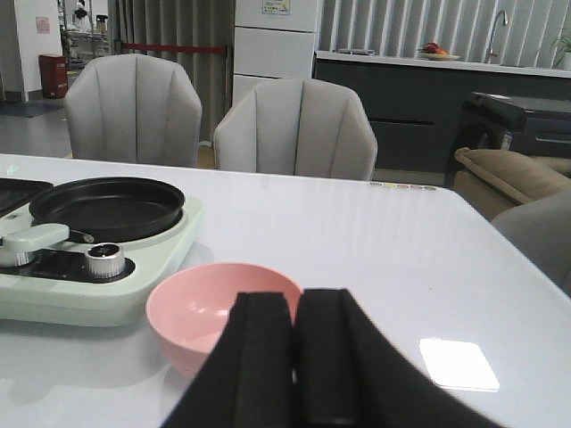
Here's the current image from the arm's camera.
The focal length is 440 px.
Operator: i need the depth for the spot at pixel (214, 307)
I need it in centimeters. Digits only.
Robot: 41.9
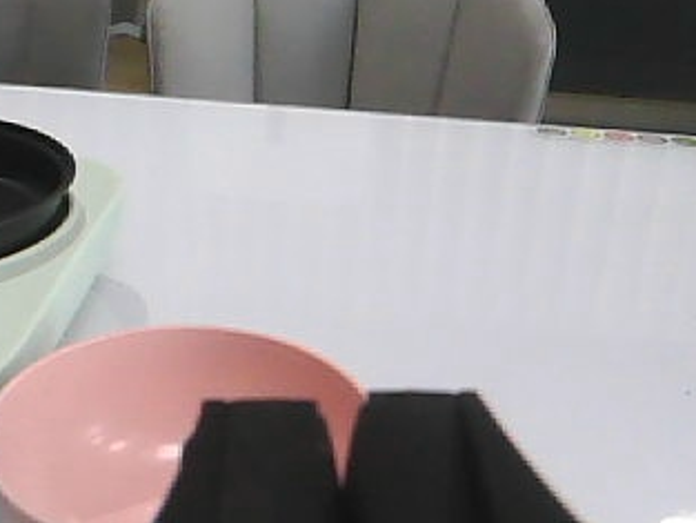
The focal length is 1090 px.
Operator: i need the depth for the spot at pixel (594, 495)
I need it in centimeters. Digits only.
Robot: 46.0
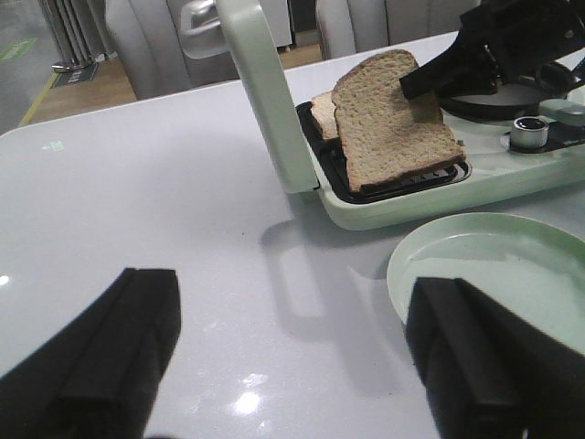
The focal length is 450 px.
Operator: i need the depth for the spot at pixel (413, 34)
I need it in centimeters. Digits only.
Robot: 135.3
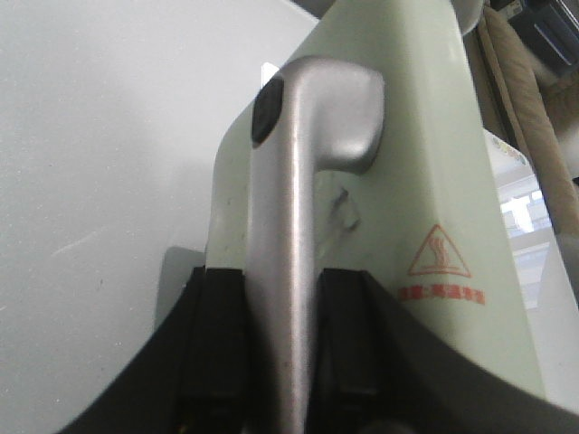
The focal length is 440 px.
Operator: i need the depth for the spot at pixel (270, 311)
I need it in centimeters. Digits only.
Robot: 9.5
